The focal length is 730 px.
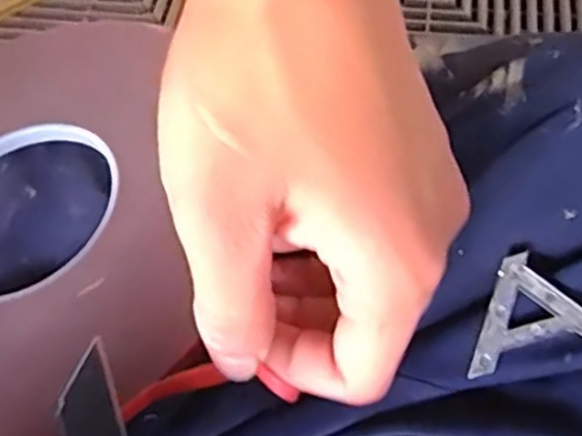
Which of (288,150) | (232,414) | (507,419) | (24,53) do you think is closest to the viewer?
(288,150)

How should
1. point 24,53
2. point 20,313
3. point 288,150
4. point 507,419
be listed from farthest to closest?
point 24,53, point 20,313, point 507,419, point 288,150

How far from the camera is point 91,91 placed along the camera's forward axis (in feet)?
0.98

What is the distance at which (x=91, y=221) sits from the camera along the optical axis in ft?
0.90

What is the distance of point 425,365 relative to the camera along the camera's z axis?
0.805ft

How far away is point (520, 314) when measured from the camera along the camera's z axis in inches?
9.43

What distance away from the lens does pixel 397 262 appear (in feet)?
0.56

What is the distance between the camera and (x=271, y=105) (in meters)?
0.15

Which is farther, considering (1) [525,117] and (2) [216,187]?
(1) [525,117]

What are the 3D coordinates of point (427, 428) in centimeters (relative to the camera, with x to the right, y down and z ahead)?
(4.4, 6.8, 23.7)

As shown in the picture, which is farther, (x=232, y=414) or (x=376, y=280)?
(x=232, y=414)

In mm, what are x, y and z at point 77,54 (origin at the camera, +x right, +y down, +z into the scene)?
(-92, -71, 315)

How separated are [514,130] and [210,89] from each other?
13.2cm

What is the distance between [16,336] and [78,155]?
0.08m

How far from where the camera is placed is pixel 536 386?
0.768ft

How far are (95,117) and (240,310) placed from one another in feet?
0.48

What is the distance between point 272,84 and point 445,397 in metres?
0.14

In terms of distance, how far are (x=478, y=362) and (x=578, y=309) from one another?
36 mm

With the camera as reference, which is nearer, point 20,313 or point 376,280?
point 376,280

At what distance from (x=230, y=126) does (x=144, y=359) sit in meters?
0.10

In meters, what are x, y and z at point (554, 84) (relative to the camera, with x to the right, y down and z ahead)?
(0.091, -0.046, 0.250)

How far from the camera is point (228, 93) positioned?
0.15 metres

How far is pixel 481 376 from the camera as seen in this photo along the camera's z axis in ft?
0.78
